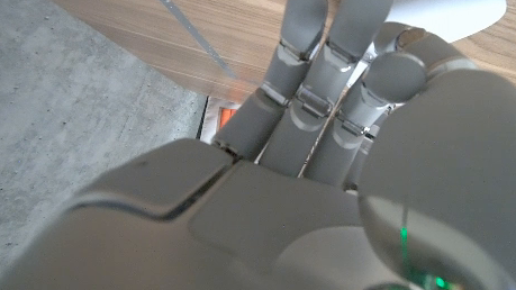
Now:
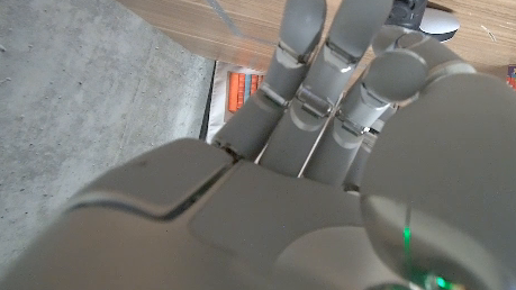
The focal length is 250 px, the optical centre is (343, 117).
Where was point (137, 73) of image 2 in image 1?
[126, 110]
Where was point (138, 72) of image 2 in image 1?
[127, 109]
